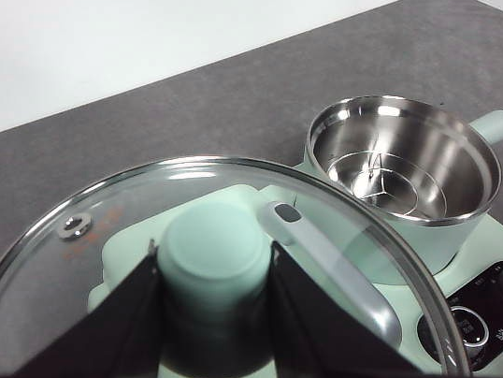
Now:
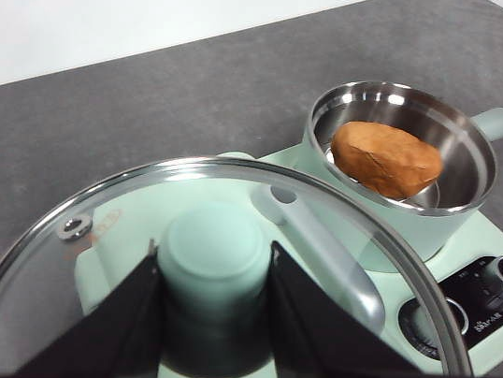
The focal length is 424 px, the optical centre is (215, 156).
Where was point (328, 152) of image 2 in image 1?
[330, 169]
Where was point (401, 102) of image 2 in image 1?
[397, 113]
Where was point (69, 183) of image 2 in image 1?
hidden
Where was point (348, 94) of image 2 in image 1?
[343, 110]
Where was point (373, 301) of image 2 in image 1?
[387, 318]
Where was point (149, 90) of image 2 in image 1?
[151, 121]
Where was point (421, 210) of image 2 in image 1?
[428, 222]
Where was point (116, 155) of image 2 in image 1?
hidden
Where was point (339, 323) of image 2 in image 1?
on the gripper
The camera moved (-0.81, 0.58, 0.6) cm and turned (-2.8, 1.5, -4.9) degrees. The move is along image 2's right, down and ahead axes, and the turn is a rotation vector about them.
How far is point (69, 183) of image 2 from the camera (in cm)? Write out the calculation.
Same point in image 1: hidden, so can't triangulate
Depth ≈ 48.9 cm
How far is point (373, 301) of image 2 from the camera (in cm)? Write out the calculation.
Same point in image 1: (387, 318)
Lens distortion: small
Corrected for the turn = (387, 318) rotated by (2.8, -1.5, 4.9) degrees = (358, 306)
Disparity in x = 358 - 373 = -15 px
Pixels from centre = 358 - 215 = 143 px
Depth = (focal length * move right - pixels from centre * move ahead) / disparity = (424 * (-0.81) - 143 * 0.6) / (-15) = (-343.44 - 85.8) / (-15) = -429.24 / (-15) = 28.6 cm
